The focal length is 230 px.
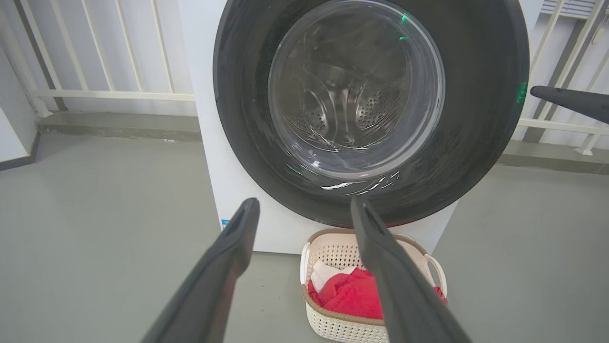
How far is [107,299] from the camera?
1.674ft

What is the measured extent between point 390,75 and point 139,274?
0.74 metres

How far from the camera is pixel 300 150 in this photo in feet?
1.67

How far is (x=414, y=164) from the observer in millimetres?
485

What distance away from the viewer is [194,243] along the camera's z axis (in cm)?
67.5

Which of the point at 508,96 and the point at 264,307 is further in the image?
the point at 264,307

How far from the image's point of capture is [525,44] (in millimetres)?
315

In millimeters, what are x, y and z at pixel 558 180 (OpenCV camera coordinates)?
(1466, -11, 1271)

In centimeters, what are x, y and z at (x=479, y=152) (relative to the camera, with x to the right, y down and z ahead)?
(32.1, -5.5, 41.9)

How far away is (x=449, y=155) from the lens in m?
0.45

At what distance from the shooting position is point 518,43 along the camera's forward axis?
12.47 inches

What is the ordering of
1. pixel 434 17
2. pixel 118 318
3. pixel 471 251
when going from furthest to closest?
1. pixel 471 251
2. pixel 118 318
3. pixel 434 17

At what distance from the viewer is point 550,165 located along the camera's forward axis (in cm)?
129.2

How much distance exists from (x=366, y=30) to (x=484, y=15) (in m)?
0.17

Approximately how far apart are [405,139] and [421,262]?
0.29 meters

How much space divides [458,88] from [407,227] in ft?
1.05

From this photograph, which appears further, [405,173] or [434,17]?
[405,173]

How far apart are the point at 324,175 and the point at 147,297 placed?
502mm

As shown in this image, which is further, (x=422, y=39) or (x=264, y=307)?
(x=264, y=307)

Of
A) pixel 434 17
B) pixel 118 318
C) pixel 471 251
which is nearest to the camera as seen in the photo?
pixel 434 17

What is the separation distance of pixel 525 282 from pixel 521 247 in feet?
0.64

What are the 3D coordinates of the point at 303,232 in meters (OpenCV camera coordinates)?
(-0.004, 0.138, 0.637)

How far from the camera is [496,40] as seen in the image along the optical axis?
327 millimetres
